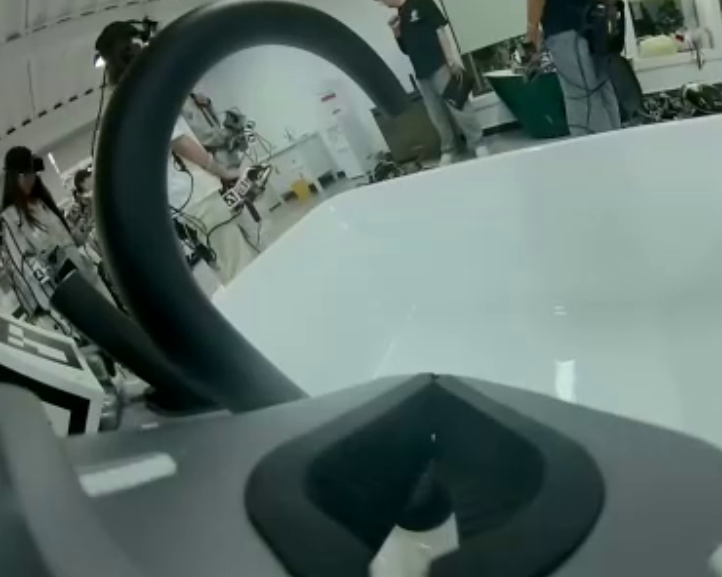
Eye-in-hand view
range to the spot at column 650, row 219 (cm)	42.6
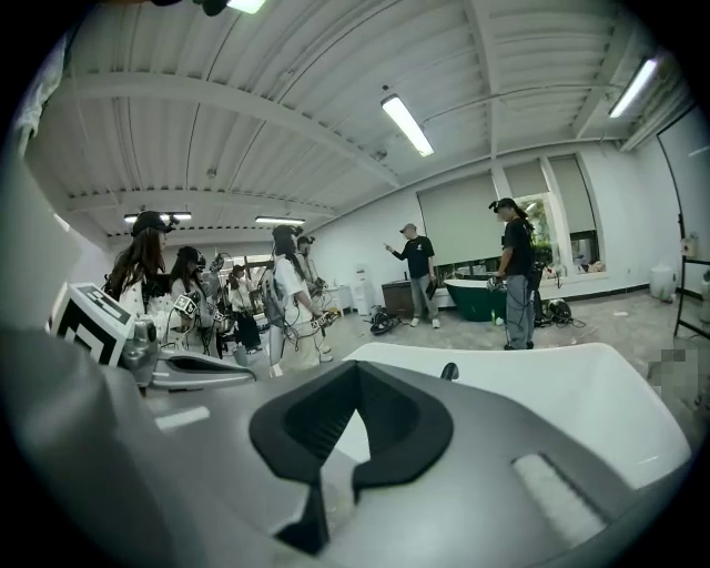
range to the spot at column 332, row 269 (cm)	443.2
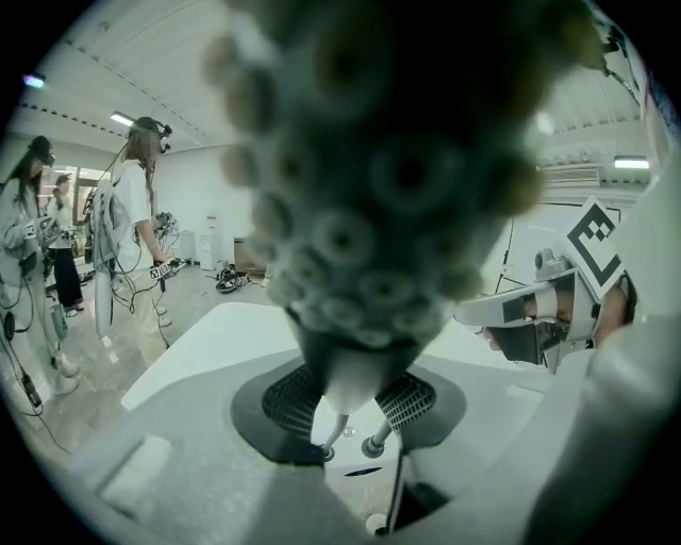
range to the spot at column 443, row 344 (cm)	73.7
